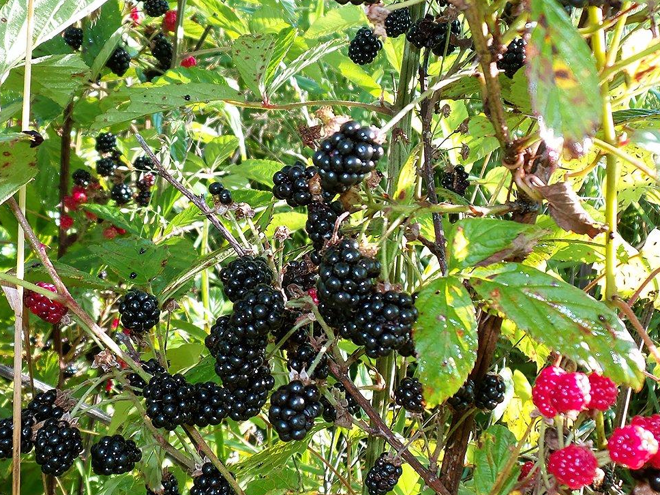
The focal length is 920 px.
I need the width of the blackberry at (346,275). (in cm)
1.7 cm

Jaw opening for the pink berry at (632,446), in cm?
1.4 cm

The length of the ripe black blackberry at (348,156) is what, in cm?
2.4 cm

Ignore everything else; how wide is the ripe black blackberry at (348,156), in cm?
1.7 cm

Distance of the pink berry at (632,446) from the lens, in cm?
25.8 cm

